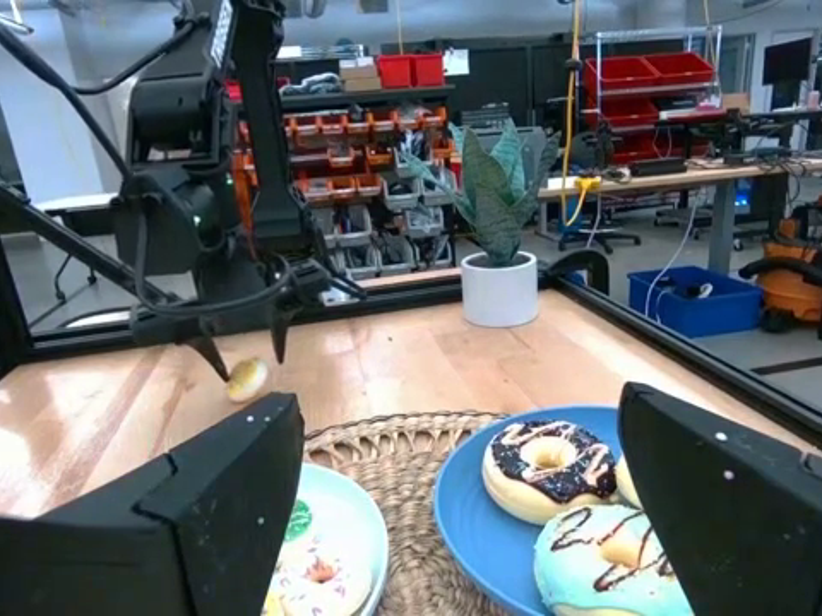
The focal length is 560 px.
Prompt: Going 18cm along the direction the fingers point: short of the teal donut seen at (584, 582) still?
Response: no

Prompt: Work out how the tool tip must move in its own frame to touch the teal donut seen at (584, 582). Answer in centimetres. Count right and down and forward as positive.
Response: +6.6, +14.3, +9.2

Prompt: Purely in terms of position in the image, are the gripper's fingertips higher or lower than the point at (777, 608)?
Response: higher

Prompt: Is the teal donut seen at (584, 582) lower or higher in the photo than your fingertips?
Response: lower

